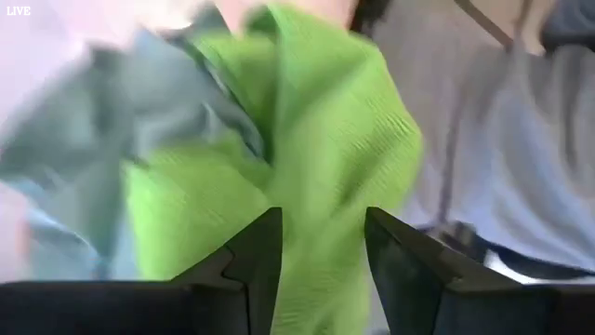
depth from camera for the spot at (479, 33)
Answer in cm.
approx. 45.9 centimetres
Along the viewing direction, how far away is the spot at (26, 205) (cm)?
approx. 24.1 centimetres
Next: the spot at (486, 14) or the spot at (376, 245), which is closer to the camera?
the spot at (376, 245)
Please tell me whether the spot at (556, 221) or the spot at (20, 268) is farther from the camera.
the spot at (556, 221)
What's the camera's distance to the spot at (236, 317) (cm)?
approx. 4.9 centimetres
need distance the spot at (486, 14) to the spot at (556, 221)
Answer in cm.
approx. 32.9 centimetres
